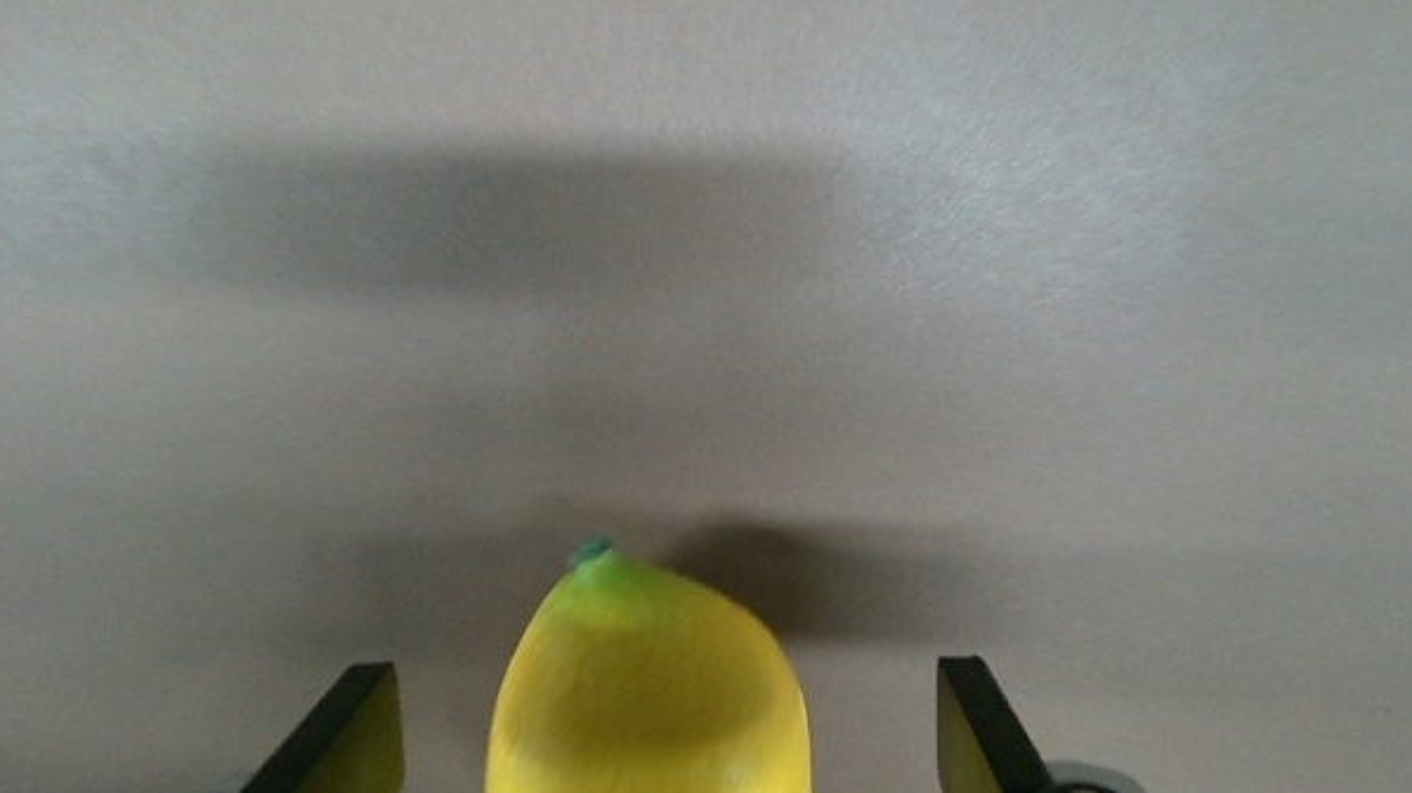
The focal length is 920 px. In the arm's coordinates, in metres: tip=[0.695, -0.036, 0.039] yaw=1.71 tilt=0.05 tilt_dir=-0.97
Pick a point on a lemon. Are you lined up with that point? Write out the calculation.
Lemon: at (648, 737)
Spot straight below the gripper: (670, 671)
Error right in the picture ≈ -0.002 m
Error up in the picture ≈ -0.005 m
Picture right, in the arm's axes = (cos(yaw), sin(yaw)) = (cos(1.71), sin(1.71)) = (-0.139, 0.990)
Picture up, in the arm's axes = (-sin(yaw), cos(yaw)) = (-0.990, -0.139)
Move = error right * picture right + error up * picture up = -0.002 * (-0.139, 0.990) + (-0.005) * (-0.990, -0.139) = (0.005, -0.001) m
Target = tip + move = (0.695, -0.036) + (0.005, -0.001) = (0.700, -0.037) m
Length of the move = sqrt(0.005^2 + (-0.001)^2) = 0.005 m
Lined up (within 0.02 m)? 0.005 < 0.02, so yes
